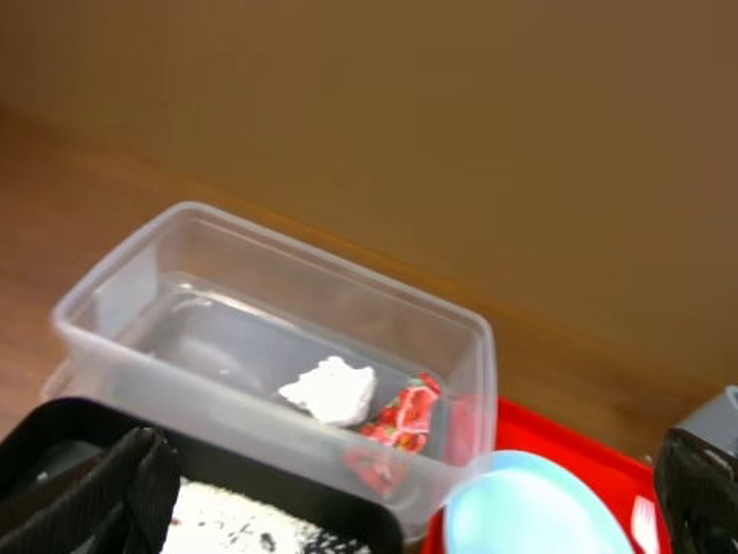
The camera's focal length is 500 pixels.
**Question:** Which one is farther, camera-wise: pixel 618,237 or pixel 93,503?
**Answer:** Pixel 618,237

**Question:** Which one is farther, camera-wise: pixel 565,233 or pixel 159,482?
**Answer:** Pixel 565,233

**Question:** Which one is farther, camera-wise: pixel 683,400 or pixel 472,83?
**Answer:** Pixel 683,400

